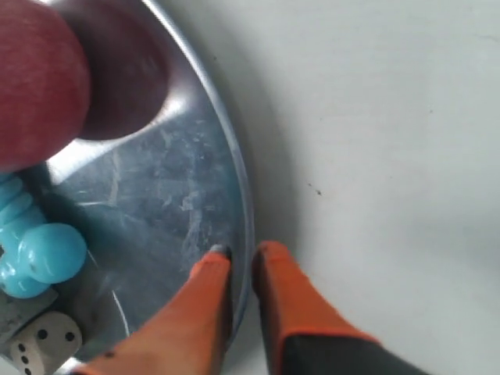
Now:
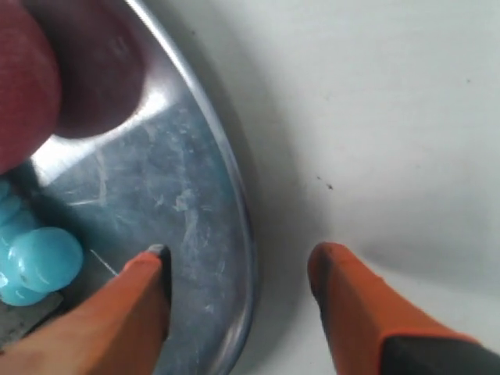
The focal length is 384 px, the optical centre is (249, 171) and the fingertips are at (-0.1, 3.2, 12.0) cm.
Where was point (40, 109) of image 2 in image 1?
[73, 114]
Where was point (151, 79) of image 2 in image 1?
[173, 91]
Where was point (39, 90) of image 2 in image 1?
[76, 95]
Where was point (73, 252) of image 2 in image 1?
[79, 247]
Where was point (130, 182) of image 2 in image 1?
[142, 183]
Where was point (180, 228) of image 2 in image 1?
[183, 227]
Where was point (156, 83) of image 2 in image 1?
[177, 95]
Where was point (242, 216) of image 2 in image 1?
[246, 217]
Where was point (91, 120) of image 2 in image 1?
[113, 126]
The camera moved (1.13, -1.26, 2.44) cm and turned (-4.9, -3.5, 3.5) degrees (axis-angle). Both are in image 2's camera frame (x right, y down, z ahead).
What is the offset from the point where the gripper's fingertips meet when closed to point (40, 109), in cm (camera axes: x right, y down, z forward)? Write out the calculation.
Same point in image 1: (73, 114)
Lens distortion: small
With the camera's turn undone = (73, 114) rotated by (4.9, 3.5, -3.5) degrees = (94, 92)
Parallax in x = 94 - 40 = 54 px
Pixels from centre = 94 - 249 = -155 px
Depth = (focal length · move right - pixels from centre · move ahead) / parallax = (384 · 1.13 - (-155) · 2.44) / 54 = (433.92 - (-378.2)) / 54 = 812.12 / 54 = 15.0 cm
Right of the camera = (x - centre x) · depth / focal length = (40 - 249) · 15.0 / 384 = -8.2 cm
Down from the camera = (y - centre y) · depth / focal length = (109 - 171) · 15.0 / 384 = -2.4 cm
Offset = (right, down, depth) - fingertips = (-8.2, -2.4, 15.0) - (-0.1, 3.2, 12.0) = (-8.1, -5.6, 3.0) cm
Between the fingers? no
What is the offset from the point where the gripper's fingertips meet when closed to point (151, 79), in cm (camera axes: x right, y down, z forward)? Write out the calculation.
Same point in image 1: (173, 91)
Lens distortion: small
With the camera's turn undone = (173, 91) rotated by (4.9, 3.5, -3.5) degrees = (190, 61)
Parallax in x = 190 - 151 = 39 px
Pixels from centre = 190 - 249 = -59 px
Depth = (focal length · move right - pixels from centre · move ahead) / parallax = (384 · 1.13 - (-59) · 2.44) / 39 = (433.92 - (-143.96)) / 39 = 577.88 / 39 = 14.8 cm
Right of the camera = (x - centre x) · depth / focal length = (151 - 249) · 14.8 / 384 = -3.8 cm
Down from the camera = (y - centre y) · depth / focal length = (79 - 171) · 14.8 / 384 = -3.5 cm
Offset = (right, down, depth) - fingertips = (-3.8, -3.5, 14.8) - (-0.1, 3.2, 12.0) = (-3.7, -6.7, 2.8) cm
Between the fingers? no
